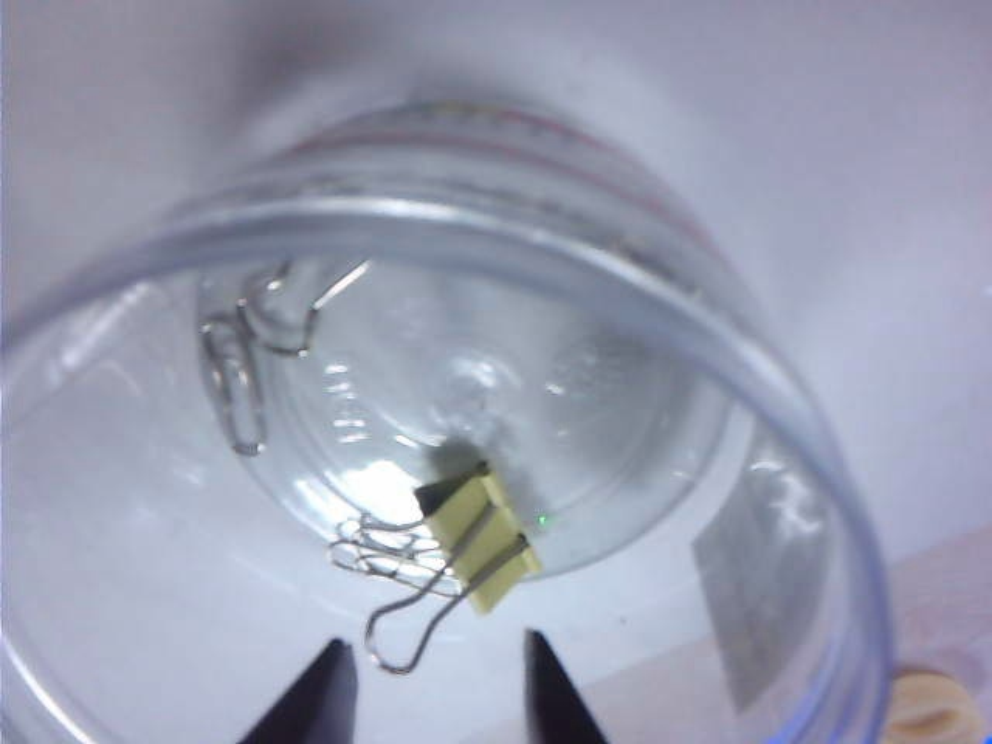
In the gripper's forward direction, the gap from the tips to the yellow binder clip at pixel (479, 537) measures 4.1 cm.
